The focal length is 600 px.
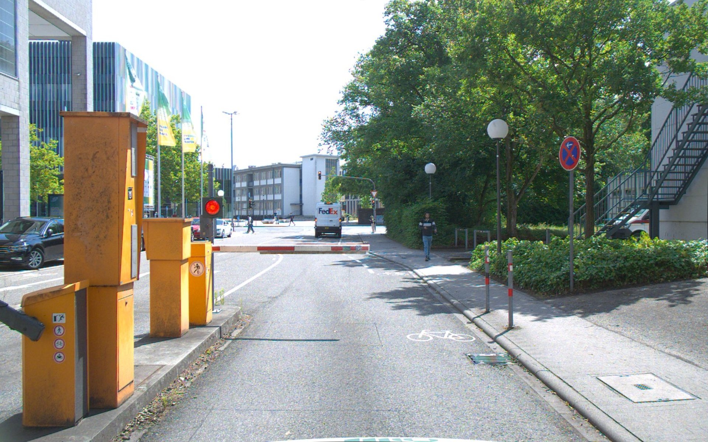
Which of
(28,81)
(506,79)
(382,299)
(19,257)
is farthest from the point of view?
(28,81)

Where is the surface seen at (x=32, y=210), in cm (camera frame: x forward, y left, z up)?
(2158, 1188, 24)

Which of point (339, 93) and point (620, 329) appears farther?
point (339, 93)

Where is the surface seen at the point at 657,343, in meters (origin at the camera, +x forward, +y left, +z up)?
(6.90, -3.45, -1.39)

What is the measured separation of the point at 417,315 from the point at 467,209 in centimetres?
2711

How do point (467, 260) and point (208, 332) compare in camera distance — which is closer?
point (208, 332)

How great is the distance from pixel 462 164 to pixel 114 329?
28.2 m

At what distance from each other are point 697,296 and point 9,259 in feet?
55.8

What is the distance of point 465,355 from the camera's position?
22.3 feet

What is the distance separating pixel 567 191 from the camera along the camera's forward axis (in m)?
29.2

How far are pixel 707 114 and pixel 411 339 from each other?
1298 centimetres

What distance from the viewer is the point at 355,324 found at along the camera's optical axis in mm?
8623

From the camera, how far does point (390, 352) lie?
22.6 ft

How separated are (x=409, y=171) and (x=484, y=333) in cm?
3021

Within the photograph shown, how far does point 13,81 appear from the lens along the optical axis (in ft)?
67.3

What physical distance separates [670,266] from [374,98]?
124 feet

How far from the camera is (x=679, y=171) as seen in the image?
17.8 metres

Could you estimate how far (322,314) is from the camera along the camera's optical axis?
373 inches

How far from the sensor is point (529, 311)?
939cm

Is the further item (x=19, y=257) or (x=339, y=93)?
(x=339, y=93)

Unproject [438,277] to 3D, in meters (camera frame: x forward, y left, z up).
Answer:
(15.00, -1.98, -1.45)

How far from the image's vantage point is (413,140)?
3918cm

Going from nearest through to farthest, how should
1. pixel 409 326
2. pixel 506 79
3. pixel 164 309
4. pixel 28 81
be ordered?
pixel 164 309 < pixel 409 326 < pixel 506 79 < pixel 28 81
